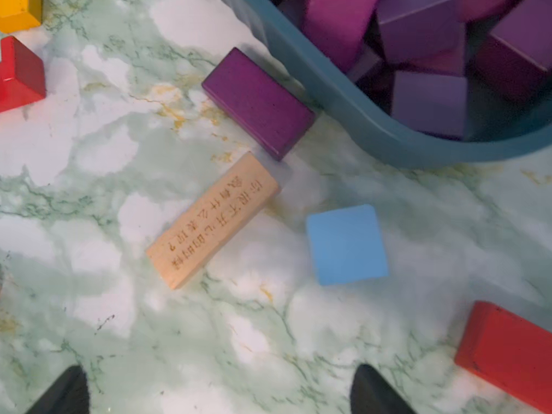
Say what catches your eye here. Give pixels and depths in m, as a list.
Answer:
- tan printed block (212,220): 0.189 m
- light-blue square (348,245): 0.171 m
- red bar (550,376): 0.180 m

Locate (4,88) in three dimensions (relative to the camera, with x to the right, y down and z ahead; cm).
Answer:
(-16.7, -6.8, 19.4)

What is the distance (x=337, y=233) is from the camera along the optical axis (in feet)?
0.564

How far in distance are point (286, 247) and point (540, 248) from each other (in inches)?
4.67

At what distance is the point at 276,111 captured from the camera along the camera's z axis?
196 mm

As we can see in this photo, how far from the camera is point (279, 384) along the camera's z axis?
191 mm

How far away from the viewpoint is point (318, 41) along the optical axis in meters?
0.179

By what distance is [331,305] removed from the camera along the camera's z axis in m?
0.197

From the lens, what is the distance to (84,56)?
0.213 m

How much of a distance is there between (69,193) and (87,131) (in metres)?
0.038

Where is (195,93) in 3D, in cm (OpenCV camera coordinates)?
(-4.9, -6.4, 21.1)

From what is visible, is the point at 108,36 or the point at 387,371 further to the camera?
the point at 108,36

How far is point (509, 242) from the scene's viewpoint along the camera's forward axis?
20.3cm

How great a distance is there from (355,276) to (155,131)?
13.1cm

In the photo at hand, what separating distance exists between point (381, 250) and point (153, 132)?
135 millimetres

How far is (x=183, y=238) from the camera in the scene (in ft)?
0.613
